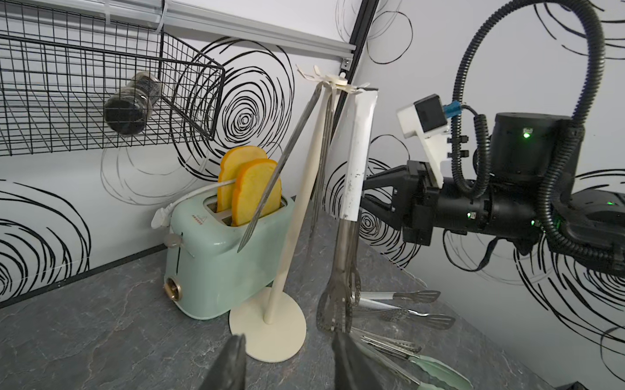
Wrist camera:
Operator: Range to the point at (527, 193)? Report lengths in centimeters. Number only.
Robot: 33.1
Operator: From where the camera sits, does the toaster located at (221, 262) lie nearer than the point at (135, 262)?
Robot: Yes.
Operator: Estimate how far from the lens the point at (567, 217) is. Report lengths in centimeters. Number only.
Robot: 30.6
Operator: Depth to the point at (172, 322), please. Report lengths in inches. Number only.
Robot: 18.7
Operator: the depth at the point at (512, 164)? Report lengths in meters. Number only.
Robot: 0.315
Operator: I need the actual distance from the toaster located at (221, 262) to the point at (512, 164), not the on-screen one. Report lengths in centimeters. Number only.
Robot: 37.8
